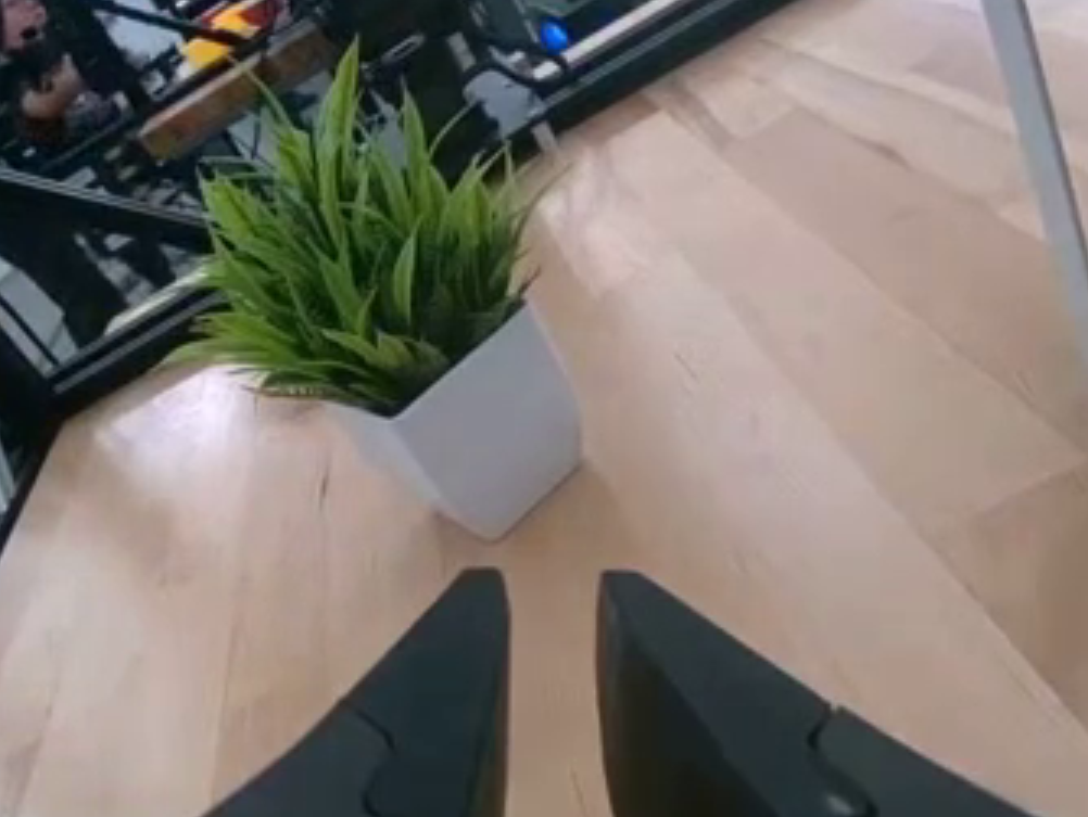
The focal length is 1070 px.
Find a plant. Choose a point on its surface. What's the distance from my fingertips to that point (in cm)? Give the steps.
Where the fingertips would meet: pixel (564, 646), depth ≈ 10.9 cm
Plant: pixel (366, 258), depth ≈ 36.1 cm
Forward = object depth - fingertip depth = 36.1 - 10.9 = 25.2 cm
Right of the fingertips ≈ -4.2 cm
Down from the fingertips ≈ -8.8 cm
Distance = √(forward² + right² + down²) = √(25.2² + (-4.2)² + (-8.8)²) = 27.0 cm
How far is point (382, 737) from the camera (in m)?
0.069
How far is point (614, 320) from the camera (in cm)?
46.3
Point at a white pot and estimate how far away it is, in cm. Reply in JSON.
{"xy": [480, 444], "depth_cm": 38.1}
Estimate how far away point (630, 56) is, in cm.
75.2
